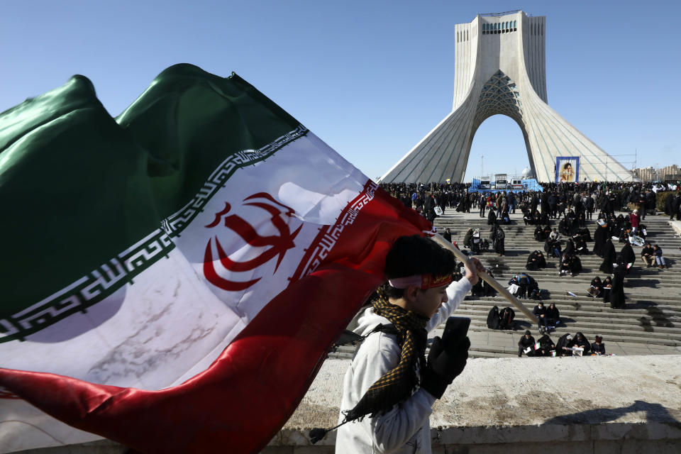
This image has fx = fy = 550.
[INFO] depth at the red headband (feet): 5.3
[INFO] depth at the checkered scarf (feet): 4.7
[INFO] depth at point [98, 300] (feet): 5.1
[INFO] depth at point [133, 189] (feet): 5.4
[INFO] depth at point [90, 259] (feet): 5.1
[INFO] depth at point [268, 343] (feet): 5.0
